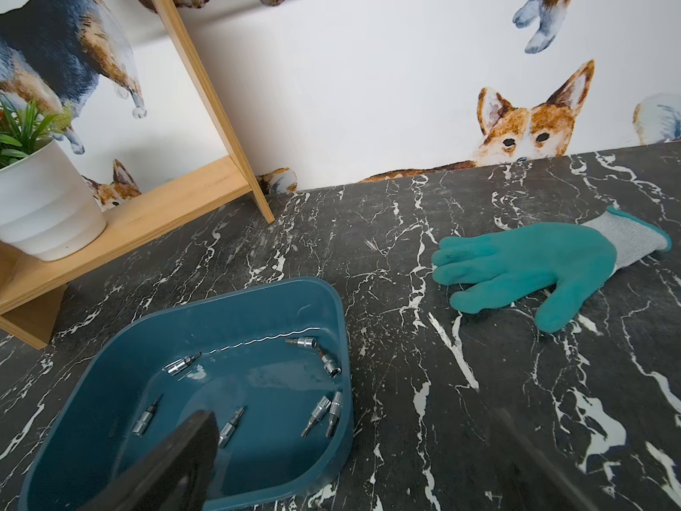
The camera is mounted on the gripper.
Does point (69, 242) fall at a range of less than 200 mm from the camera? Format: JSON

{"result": false}

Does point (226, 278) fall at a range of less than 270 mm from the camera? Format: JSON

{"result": false}

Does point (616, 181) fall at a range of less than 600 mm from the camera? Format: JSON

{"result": true}

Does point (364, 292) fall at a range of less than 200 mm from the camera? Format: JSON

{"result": false}

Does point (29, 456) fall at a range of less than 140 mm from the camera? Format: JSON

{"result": false}

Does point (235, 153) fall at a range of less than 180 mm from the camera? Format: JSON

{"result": false}

